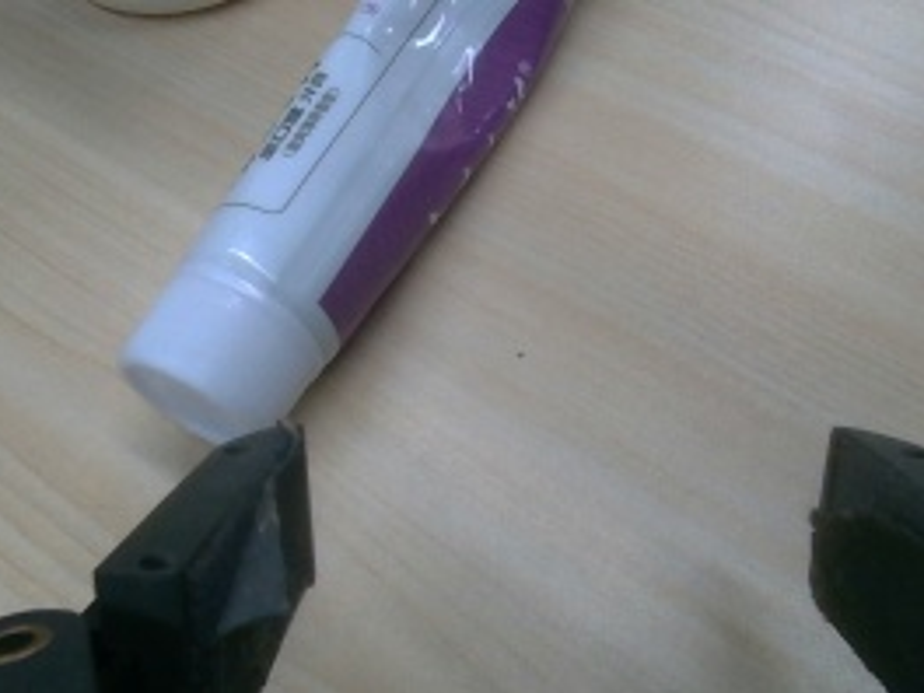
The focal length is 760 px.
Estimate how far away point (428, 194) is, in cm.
14.6
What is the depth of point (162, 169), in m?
0.17
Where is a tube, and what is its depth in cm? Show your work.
Position in the image: (404, 106)
Edges: (267, 136), (418, 244)
Apparent size = sqrt((418 - 267)^2 + (244 - 136)^2) = 186 px
Real size ≈ 3.2 cm
Depth = focal length * real size / apparent size = 760 * 3.2 / 186 = 13.1 cm
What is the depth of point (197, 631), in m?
0.06
